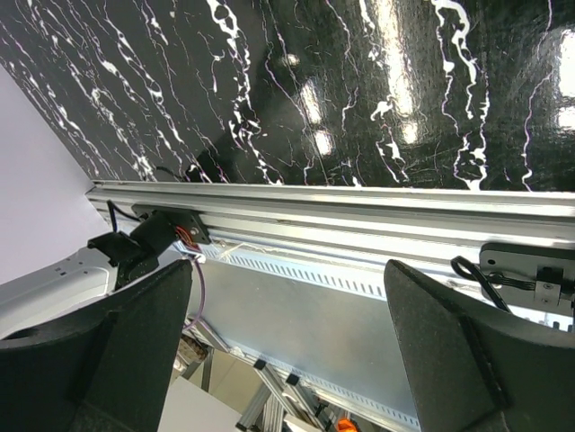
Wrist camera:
**Question:** Where in the image do you see an aluminium rail, and how far from the camera (in centimeters)?
**Answer:** <359, 217>, 38 cm

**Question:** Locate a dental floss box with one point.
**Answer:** not in frame

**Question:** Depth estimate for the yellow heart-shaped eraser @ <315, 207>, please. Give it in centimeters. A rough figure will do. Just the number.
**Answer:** not found

